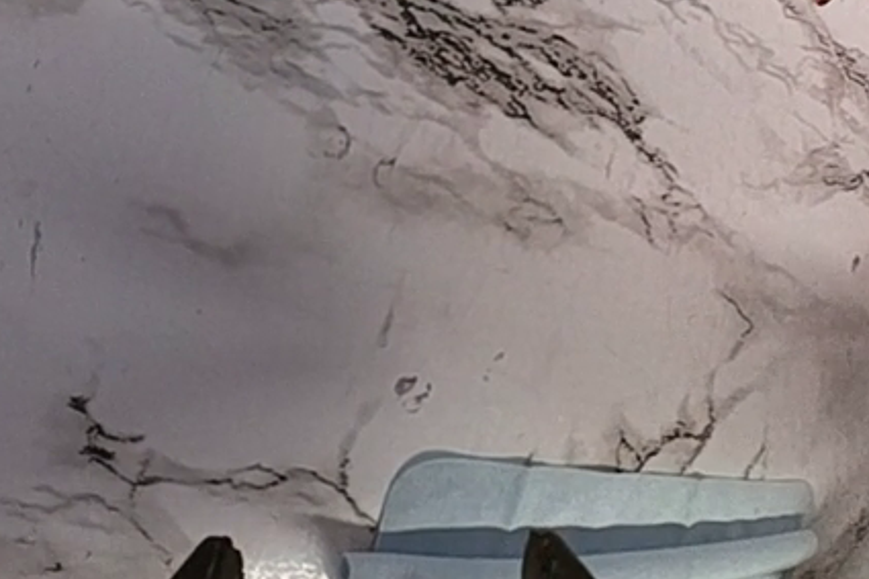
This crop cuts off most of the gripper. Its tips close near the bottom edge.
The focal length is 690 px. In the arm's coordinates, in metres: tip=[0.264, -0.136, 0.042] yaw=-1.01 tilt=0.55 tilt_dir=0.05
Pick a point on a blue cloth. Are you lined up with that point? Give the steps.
Blue cloth: pixel (696, 553)
Where the gripper would land: (328, 486)
Offset right in the image ≈ 0.091 m
Offset up in the image ≈ -0.032 m
Image right, in the arm's axes = (cos(yaw), sin(yaw)) = (cos(-1.01), sin(-1.01)) = (0.532, -0.847)
Image up, in the arm's axes = (-sin(yaw), cos(yaw)) = (0.847, 0.532)
Move = offset right * image right + offset up * image up = 0.091 * (0.532, -0.847) + (-0.032) * (0.847, 0.532) = (0.021, -0.094) m
New position = tip + move = (0.264, -0.136) + (0.021, -0.094) = (0.285, -0.230) m
Distance to move = sqrt(0.021^2 + (-0.094)^2) = 0.096 m
Lined up (within 0.02 m)? 0.096 >= 0.02, so no
